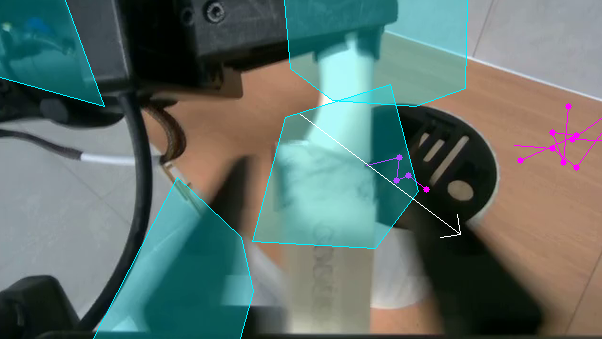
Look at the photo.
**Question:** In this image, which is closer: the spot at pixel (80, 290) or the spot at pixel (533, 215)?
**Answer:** spot at pixel (533, 215)

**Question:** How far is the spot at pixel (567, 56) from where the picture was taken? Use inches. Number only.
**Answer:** 21.4

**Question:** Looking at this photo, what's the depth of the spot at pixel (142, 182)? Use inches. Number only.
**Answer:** 6.0

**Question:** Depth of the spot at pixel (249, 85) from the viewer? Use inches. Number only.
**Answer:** 29.5

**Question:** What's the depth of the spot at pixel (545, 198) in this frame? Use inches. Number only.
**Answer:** 18.4

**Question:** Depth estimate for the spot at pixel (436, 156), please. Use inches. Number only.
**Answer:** 11.0

